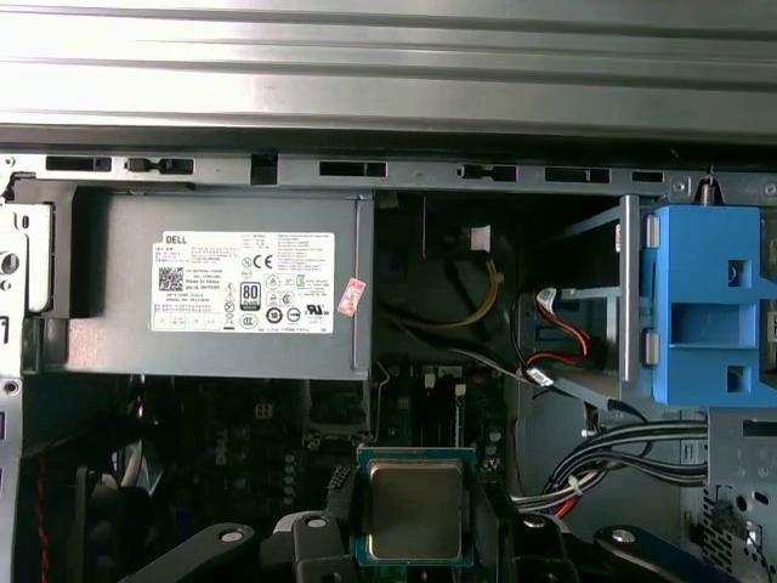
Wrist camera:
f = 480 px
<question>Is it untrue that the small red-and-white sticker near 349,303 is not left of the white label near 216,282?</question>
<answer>no</answer>
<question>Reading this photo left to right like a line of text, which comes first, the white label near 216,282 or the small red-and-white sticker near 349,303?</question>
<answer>the white label</answer>
